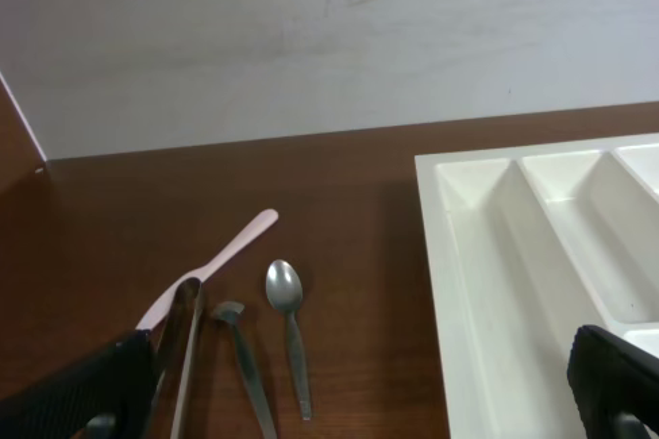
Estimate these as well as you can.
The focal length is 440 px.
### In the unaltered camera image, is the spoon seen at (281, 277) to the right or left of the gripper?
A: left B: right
A: left

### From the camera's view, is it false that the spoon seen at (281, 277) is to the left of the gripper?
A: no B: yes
A: no

